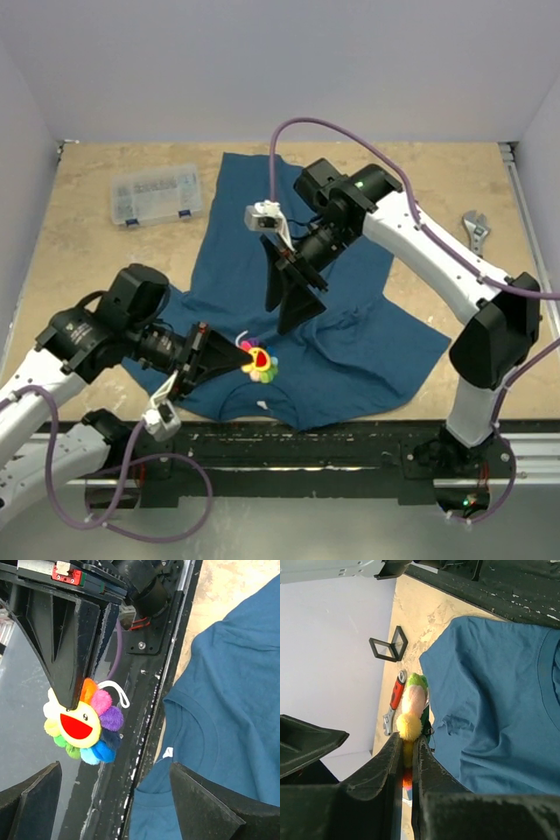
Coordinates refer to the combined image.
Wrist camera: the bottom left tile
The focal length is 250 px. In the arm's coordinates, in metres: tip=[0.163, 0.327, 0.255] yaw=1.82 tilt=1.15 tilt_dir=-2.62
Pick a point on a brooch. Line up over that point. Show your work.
Brooch: at (84, 724)
Where the gripper would land: (208, 780)
Gap right in the image ≈ -0.038 m
Gap up in the image ≈ 0.033 m
Image right, in the arm's axes = (cos(yaw), sin(yaw)) = (cos(1.82), sin(1.82)) = (-0.247, 0.969)
Image up, in the arm's axes = (-sin(yaw), cos(yaw)) = (-0.969, -0.247)
Move = gap right × image right + gap up × image up = -0.038 × (-0.247, 0.969) + 0.033 × (-0.969, -0.247) = (-0.023, -0.045) m
New position = tip + move = (0.163, 0.327) + (-0.023, -0.045) = (0.140, 0.282) m
Distance to move = √((-0.023)² + (-0.045)²) = 0.051 m
Already lined up (within 0.02 m)? 0.051 ≥ 0.02, so no
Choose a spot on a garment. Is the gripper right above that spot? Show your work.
Garment: at (276, 705)
Where the gripper would land: (208, 780)
Gap right in the image ≈ 0.097 m
Gap up in the image ≈ 0.090 m
Image right, in the arm's axes = (cos(yaw), sin(yaw)) = (cos(1.82), sin(1.82)) = (-0.247, 0.969)
Image up, in the arm's axes = (-sin(yaw), cos(yaw)) = (-0.969, -0.247)
Move = gap right × image right + gap up × image up = 0.097 × (-0.247, 0.969) + 0.090 × (-0.969, -0.247) = (-0.111, 0.072) m
New position = tip + move = (0.163, 0.327) + (-0.111, 0.072) = (0.052, 0.399) m
Distance to move = √((-0.111)² + 0.072²) = 0.132 m
Lined up (within 0.02 m)? 0.132 ≥ 0.02, so no
